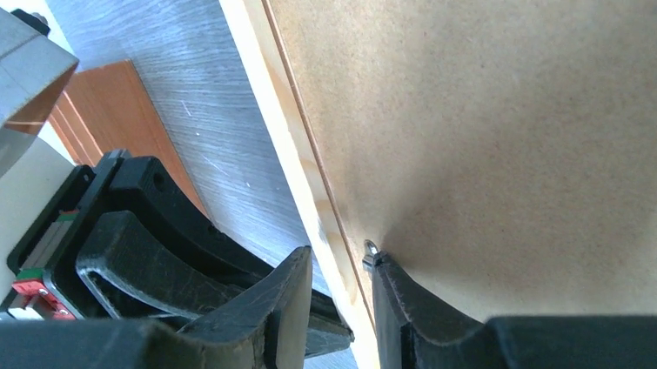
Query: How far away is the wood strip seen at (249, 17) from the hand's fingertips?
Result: 3.6 inches
